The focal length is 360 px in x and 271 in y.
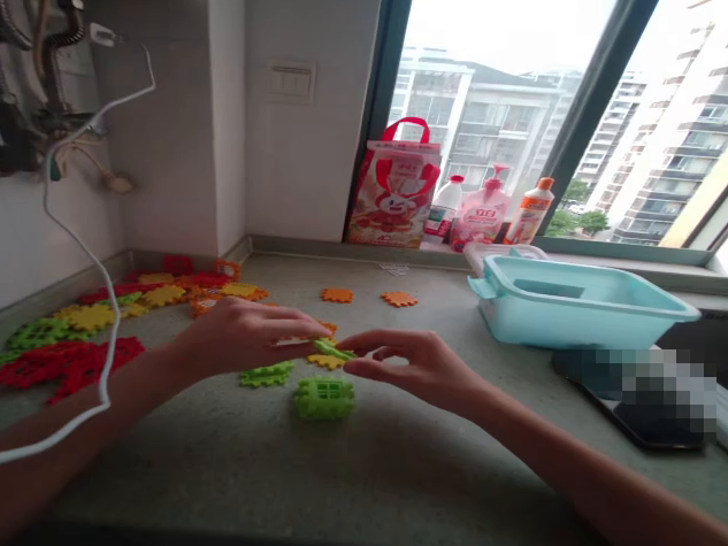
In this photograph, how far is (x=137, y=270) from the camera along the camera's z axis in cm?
61.5

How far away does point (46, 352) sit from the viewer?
375 millimetres

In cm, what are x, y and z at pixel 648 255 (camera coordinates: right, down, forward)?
(74.6, -6.7, 101.9)

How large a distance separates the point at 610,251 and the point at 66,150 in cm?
123.6

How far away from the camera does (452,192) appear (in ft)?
2.834

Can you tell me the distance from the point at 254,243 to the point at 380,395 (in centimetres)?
53.6

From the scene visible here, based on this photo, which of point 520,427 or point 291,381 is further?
point 291,381

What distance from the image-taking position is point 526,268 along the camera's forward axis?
62.9cm

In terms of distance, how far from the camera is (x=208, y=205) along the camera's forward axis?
1.857ft

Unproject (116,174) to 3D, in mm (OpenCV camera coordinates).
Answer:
(-405, -212, 527)

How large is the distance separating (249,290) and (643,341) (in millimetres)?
584

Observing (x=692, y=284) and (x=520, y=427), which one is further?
(x=692, y=284)

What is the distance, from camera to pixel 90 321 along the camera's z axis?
0.443 m

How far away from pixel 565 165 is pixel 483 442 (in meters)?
0.739

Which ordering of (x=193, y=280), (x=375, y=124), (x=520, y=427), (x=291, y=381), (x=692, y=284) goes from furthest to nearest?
(x=692, y=284) → (x=375, y=124) → (x=193, y=280) → (x=291, y=381) → (x=520, y=427)

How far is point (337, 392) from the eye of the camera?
14.91 inches

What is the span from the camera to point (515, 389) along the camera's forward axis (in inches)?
17.98

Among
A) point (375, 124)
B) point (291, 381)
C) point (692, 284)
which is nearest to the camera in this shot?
point (291, 381)

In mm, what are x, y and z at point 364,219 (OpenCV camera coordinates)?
(-4, -154, 759)

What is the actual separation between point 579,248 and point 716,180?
1.290ft

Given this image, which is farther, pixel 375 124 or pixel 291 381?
pixel 375 124

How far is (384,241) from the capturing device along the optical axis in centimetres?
79.6

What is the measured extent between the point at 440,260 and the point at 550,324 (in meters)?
0.369
